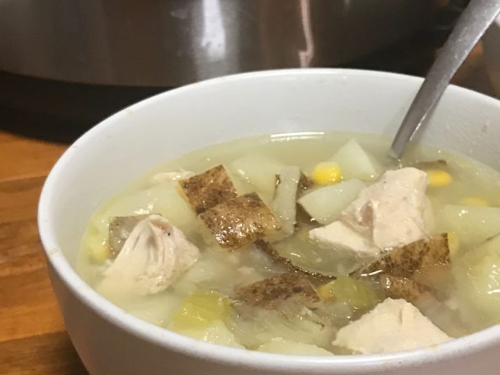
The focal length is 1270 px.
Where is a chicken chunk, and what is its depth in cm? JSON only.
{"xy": [390, 330], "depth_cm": 31.6}
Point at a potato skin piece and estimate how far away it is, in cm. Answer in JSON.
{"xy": [412, 259], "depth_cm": 35.6}
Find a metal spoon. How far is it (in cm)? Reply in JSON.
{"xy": [486, 6], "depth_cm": 42.0}
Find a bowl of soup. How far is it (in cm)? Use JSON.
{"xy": [322, 274], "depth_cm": 36.2}
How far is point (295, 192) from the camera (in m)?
0.398
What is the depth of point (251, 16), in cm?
44.7
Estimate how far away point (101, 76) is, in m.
0.456
